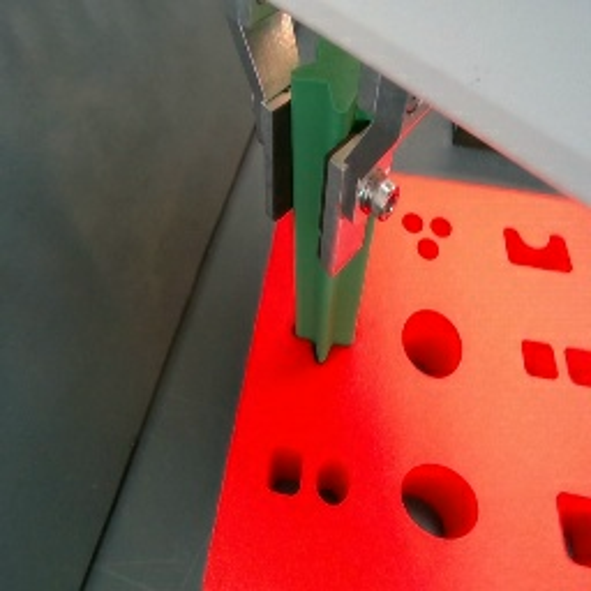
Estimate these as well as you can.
Between the spot at (x=15, y=365) and the spot at (x=33, y=40), the one closer to the camera is the spot at (x=15, y=365).
The distance between the lens and the board @ (x=497, y=416) is 198 mm.
Looking at the spot at (x=282, y=407) and the spot at (x=229, y=114), the camera sits closer to the spot at (x=282, y=407).
